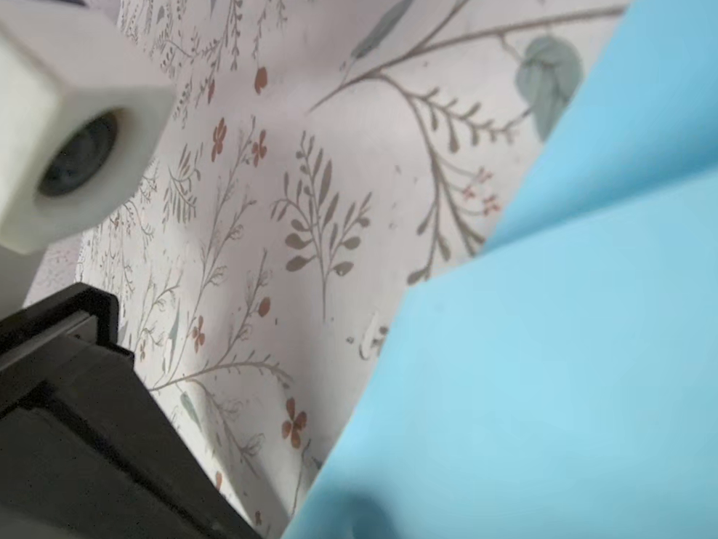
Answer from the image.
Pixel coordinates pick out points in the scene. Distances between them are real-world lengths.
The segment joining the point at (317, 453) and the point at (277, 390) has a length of 3 cm.
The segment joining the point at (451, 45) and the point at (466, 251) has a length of 4 cm.
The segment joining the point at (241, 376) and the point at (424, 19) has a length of 11 cm.
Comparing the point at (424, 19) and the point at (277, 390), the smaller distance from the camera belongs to the point at (424, 19).
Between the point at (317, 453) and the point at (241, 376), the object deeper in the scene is the point at (241, 376).
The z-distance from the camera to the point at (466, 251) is 9 cm.
